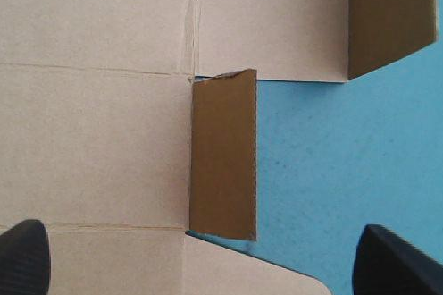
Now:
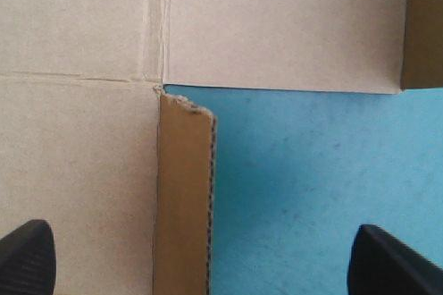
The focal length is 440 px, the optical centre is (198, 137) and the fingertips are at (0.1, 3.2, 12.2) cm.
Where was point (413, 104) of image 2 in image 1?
[356, 89]
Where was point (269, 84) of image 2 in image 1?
[265, 76]
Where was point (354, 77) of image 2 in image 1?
[319, 71]
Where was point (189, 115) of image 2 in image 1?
[230, 78]
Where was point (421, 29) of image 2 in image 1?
[358, 39]
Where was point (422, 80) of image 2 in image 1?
[361, 69]
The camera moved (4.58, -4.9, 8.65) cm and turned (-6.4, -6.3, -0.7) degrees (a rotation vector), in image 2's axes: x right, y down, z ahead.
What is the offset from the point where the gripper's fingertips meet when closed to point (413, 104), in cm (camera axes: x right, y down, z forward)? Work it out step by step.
Match in image 1: (356, 89)
Lens distortion: small
Without the rotation = (356, 89) rotated by (6.4, 6.3, 0.7) degrees = (418, 37)
Disparity in y = 37 − 104 = -67 px
Pixels from centre = 37 − 137 = -100 px
Depth = (focal length × move down − pixels from centre × move ahead) ÷ disparity = (440 × (-4.9) − (-100) × 8.65) ÷ (-67) = (-2156 − (-865)) ÷ (-67) = -1291 ÷ (-67) = 19.3 cm
Right of the camera = (x − centre x) × depth ÷ focal length = (413 − 198) × 19.3 ÷ 440 = 9.4 cm
Down from the camera = (y − centre y) × depth ÷ focal length = (104 − 137) × 19.3 ÷ 440 = -1.4 cm
From the fingertips = (right, down, depth) − fingertips = (9.4, -1.4, 19.3) − (0.1, 3.2, 12.2) = (9.3, -4.6, 7.1) cm
Would closing now pinch that exact spot? no
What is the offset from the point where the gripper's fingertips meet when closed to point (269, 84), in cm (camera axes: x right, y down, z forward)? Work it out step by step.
Match in image 1: (265, 76)
Lens distortion: small
Without the rotation = (265, 76) rotated by (6.4, 6.3, 0.7) degrees = (319, 24)
Disparity in y = 24 − 84 = -60 px
Pixels from centre = 24 − 137 = -113 px
Depth = (focal length × move down − pixels from centre × move ahead) ÷ disparity = (440 × (-4.9) − (-113) × 8.65) ÷ (-60) = (-2156 − (-977.45)) ÷ (-60) = -1178.55 ÷ (-60) = 19.6 cm
Right of the camera = (x − centre x) × depth ÷ focal length = (269 − 198) × 19.6 ÷ 440 = 3.2 cm
Down from the camera = (y − centre y) × depth ÷ focal length = (84 − 137) × 19.6 ÷ 440 = -2.4 cm
From the fingertips = (right, down, depth) − fingertips = (3.2, -2.4, 19.6) − (0.1, 3.2, 12.2) = (3.1, -5.6, 7.4) cm
Would closing now pinch that exact spot? no
